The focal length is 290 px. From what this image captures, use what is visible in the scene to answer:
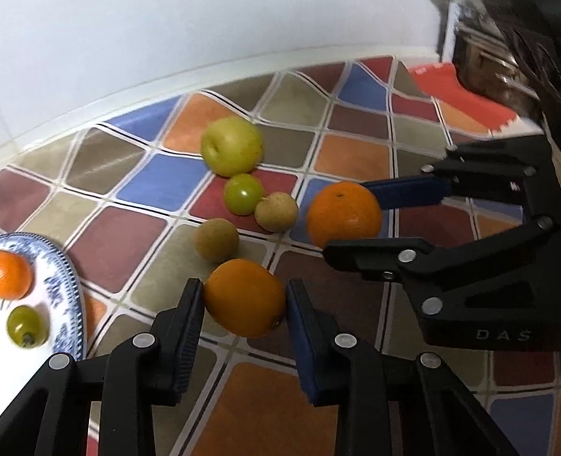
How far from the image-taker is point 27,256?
0.158 m

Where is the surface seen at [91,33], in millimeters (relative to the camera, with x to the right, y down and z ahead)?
(-170, -182, 181)

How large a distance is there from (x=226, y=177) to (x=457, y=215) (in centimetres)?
19.8

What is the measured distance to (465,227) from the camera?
20.1 centimetres

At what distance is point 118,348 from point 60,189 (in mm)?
243

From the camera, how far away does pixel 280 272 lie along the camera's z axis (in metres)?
0.175

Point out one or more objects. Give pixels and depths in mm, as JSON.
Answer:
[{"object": "plate", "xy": [69, 284], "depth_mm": 145}, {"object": "smooth orange", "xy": [245, 298], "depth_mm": 106}, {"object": "brown round fruit", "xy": [217, 239], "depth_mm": 167}]

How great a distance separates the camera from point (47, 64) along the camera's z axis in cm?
17.2

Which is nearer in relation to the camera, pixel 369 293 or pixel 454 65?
pixel 369 293

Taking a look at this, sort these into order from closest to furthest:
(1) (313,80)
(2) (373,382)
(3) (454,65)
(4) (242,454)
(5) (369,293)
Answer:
1. (2) (373,382)
2. (4) (242,454)
3. (5) (369,293)
4. (1) (313,80)
5. (3) (454,65)

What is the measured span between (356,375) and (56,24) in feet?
1.060

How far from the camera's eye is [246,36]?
0.896 ft

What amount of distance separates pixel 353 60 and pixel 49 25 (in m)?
0.367

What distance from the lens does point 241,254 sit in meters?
0.183

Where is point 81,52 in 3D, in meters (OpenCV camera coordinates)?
(-0.183, -0.166, 0.187)

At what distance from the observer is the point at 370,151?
26.5 cm

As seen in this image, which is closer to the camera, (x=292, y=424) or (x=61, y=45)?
(x=292, y=424)

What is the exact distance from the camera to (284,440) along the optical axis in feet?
0.359
